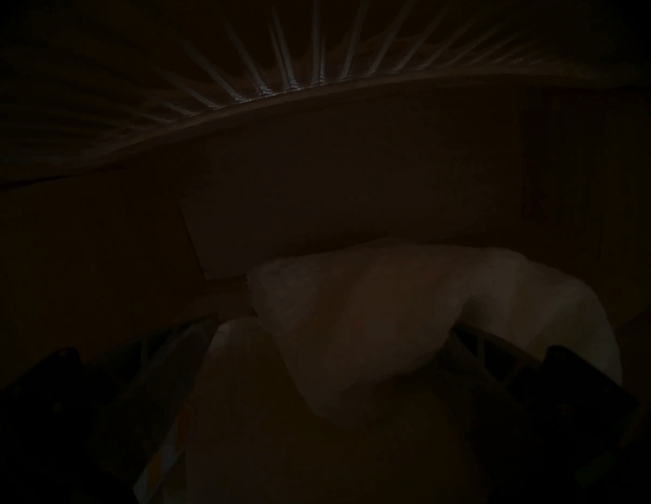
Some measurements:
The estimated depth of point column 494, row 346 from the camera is 0.075 m.
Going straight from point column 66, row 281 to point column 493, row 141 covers 0.358 m.
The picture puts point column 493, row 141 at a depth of 0.239 m.
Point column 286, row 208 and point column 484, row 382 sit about 0.221 m from each other.
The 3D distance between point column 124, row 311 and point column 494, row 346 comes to 0.215 m.
